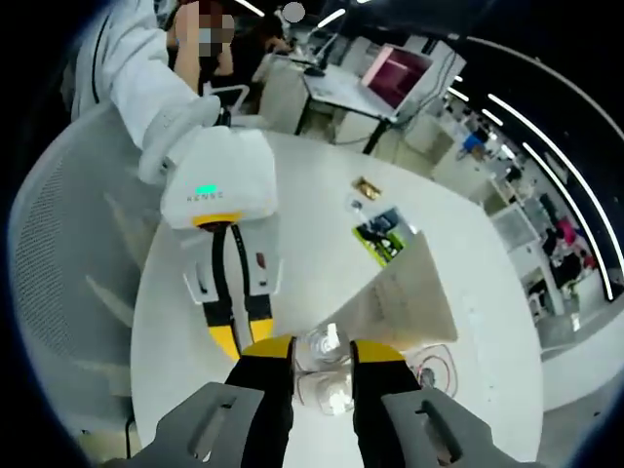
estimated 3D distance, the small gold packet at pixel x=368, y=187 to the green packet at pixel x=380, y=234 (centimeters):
13.7
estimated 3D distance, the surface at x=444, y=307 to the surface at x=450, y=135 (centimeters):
328.2
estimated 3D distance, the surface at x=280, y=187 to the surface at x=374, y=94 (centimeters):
52.7
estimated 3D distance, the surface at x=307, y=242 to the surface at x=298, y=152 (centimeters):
25.5
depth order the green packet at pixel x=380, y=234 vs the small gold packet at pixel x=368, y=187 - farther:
small gold packet
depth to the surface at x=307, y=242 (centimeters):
31.0
